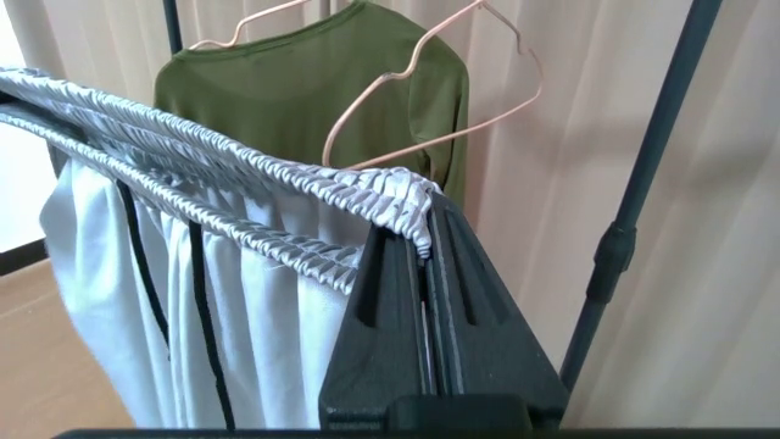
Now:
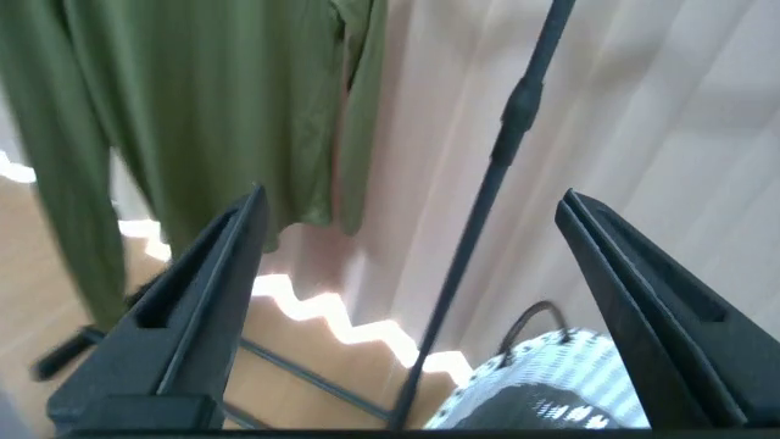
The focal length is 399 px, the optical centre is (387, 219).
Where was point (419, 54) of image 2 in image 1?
[503, 165]
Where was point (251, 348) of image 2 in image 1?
out of view
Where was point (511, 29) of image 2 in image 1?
[594, 139]
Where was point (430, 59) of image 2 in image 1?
[514, 169]
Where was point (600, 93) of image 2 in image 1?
[701, 191]
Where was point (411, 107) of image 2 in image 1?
[498, 212]
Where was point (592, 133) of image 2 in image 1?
[698, 230]
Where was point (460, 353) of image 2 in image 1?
out of view
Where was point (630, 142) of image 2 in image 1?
[746, 238]
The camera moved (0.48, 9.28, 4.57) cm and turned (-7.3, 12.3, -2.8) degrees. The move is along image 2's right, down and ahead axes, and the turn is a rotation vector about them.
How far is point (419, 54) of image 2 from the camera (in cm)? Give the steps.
In image 1: (503, 165)
Lens distortion: small
Corrected for the turn = (503, 165) rotated by (7.3, -12.3, 2.8) degrees = (420, 119)
Disparity in y = 119 - 54 = 65 px
Pixels from centre = 119 - 219 = -100 px
Depth = (focal length * move down - pixels from centre * move ahead) / disparity = (399 * 9.28 - (-100) * 4.57) / 65 = (3702.72 - (-457)) / 65 = 4159.72 / 65 = 64.0 cm
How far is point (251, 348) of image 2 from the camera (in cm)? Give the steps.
In image 1: out of view, so can't triangulate
Depth ≈ 90.1 cm
